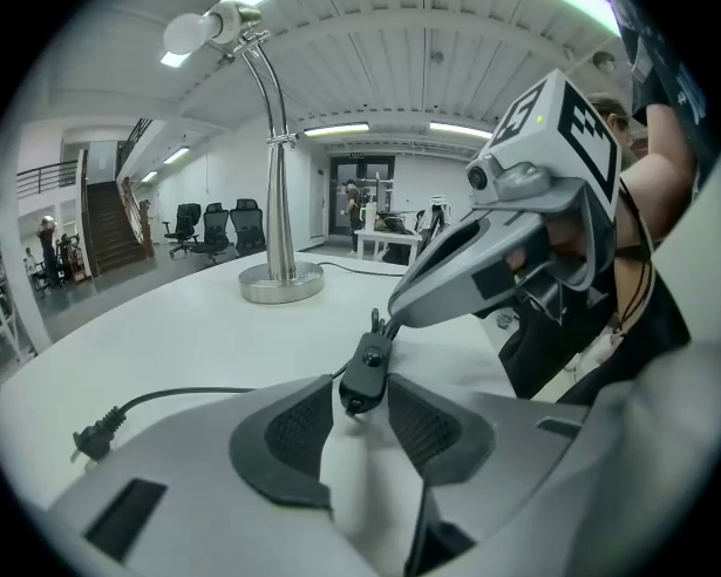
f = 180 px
* **depth at point (407, 155):** 3.54 metres
* **depth at point (305, 164):** 3.30 metres
* **depth at point (399, 169):** 3.71 metres
* **depth at point (327, 137):** 3.14 metres
* **depth at point (501, 241):** 0.07 metres
* **depth at point (441, 143):** 2.86 metres
* **depth of point (226, 221):** 2.44 metres
* **Euclidean distance point (501, 241) to point (407, 155):** 4.79 metres
